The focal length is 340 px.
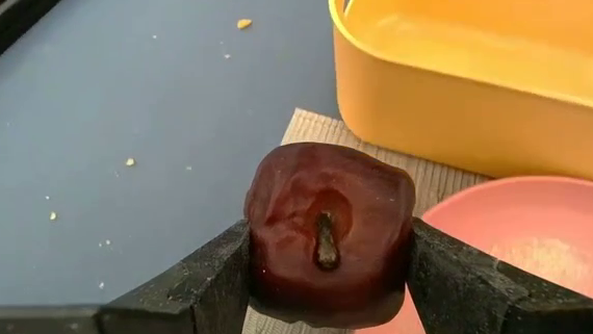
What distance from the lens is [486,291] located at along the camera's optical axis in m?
0.06

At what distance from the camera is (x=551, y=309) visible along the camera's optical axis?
0.05 m

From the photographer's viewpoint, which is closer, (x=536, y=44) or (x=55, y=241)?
(x=55, y=241)

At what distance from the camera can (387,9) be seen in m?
0.24

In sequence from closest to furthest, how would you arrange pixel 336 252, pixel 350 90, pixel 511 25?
pixel 336 252
pixel 350 90
pixel 511 25

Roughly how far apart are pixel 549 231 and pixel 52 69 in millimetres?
313

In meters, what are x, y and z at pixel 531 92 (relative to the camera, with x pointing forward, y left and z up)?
(0.118, -0.083, 0.027)

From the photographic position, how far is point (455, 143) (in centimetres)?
16.1

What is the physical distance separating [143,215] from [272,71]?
0.12 meters

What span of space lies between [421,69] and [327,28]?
14.5 cm

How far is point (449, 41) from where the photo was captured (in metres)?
0.24

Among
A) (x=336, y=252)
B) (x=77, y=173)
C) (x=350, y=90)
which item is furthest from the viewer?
(x=77, y=173)

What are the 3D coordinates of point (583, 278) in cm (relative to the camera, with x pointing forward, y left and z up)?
(15.4, -13.6, -5.3)

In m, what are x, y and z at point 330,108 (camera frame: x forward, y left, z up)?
(0.213, -0.021, 0.036)

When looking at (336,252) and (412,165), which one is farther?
(412,165)

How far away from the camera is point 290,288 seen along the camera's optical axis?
9.3 cm

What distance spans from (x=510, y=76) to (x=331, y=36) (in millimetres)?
125

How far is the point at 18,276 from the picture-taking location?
16.8cm

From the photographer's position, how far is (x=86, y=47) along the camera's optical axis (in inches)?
9.48

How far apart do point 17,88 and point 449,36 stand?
11.63 inches

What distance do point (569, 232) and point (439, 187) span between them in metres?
0.06

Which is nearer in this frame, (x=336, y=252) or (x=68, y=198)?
(x=336, y=252)

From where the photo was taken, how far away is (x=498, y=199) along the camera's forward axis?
0.15 metres
